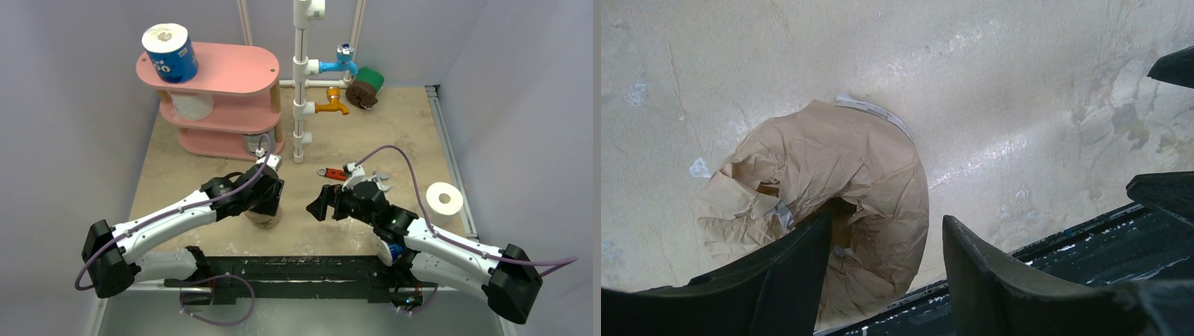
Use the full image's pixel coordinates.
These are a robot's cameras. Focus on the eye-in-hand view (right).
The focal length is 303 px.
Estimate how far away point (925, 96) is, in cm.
25.1
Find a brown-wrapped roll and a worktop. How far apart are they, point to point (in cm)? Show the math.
Brown-wrapped roll: at (839, 168), depth ≈ 12.3 cm
Worktop: at (1021, 91), depth ≈ 25.9 cm
Offset across the image ≈ 14.5 cm
Depth offset = 25.9 − 12.3 = 13.6 cm
Distance = √(offset across the image² + depth offset²) = √(14.5² + 13.6²) = 19.9 cm
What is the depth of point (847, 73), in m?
0.24
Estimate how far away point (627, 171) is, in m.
0.24
